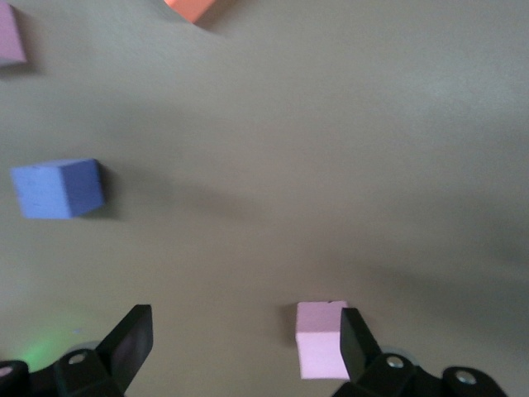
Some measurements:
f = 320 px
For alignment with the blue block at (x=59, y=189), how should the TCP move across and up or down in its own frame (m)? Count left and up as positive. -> [0.213, 0.060]
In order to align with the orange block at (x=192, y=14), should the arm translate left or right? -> left
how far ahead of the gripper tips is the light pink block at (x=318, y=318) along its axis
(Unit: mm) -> 201
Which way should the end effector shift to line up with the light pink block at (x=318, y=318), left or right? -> right
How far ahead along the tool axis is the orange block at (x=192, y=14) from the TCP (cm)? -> 17.4
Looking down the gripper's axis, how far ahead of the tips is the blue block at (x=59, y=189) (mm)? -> 184
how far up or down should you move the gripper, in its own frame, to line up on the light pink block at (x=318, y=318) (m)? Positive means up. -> -0.091
